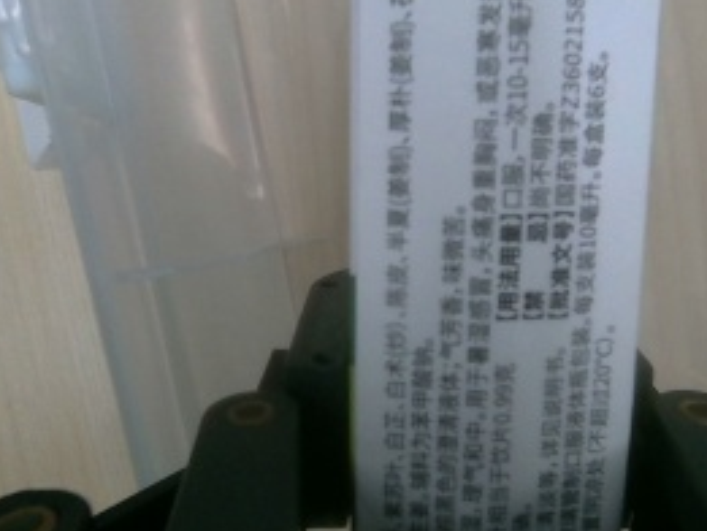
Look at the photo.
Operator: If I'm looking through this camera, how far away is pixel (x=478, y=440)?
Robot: 2.6 inches
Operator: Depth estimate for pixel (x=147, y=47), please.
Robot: 7.4 inches
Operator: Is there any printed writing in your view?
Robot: Yes, there is.
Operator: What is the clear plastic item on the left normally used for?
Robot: Holding or storing things.
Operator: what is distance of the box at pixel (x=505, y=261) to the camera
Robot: 2.5 inches
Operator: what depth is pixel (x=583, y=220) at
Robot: 2.4 inches
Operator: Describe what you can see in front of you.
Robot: A white package covered in sideways Chinese text stands upright between black gripper parts at the bottom of the view. To its left is a clear plastic container, and behind them is a light wood-look surface.
